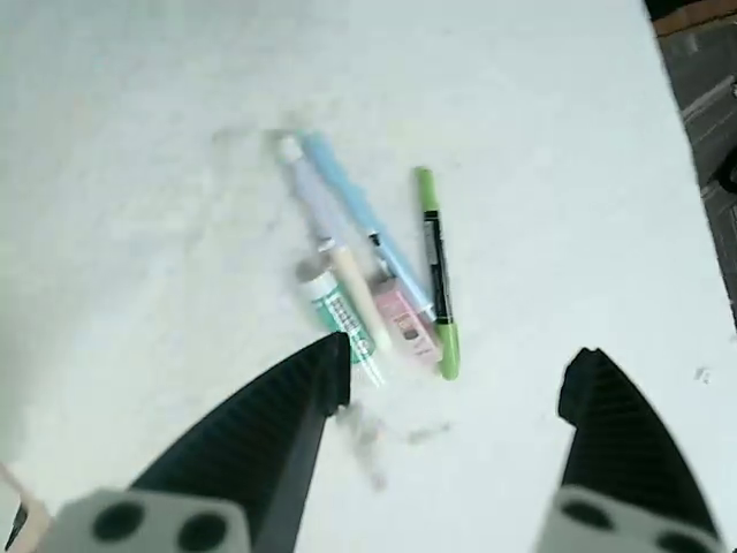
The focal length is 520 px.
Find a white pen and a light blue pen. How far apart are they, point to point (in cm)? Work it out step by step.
White pen: at (305, 179), depth ≈ 30.9 cm
Light blue pen: at (316, 146), depth ≈ 31.1 cm
Offset in the image plane ≈ 2.1 cm
Depth offset = 31.1 − 30.9 = 0.2 cm
Distance = √(offset in the image plane² + depth offset²) = √(2.1² + 0.2²) = 2.1 cm
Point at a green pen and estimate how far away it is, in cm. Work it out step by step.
Position in the image: (446, 328)
Edges: (426, 168), (452, 379)
Size in the image = √((452 − 426)² + (379 − 168)²) = 213 px
Actual size ≈ 14.4 cm
Depth = focal length × actual size ÷ size in the image = 520 × 14.4 ÷ 213 = 35.2 cm
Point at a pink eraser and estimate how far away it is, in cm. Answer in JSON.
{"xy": [397, 311], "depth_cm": 33.3}
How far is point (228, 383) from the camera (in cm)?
29.8
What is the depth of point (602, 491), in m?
0.084
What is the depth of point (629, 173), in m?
0.426
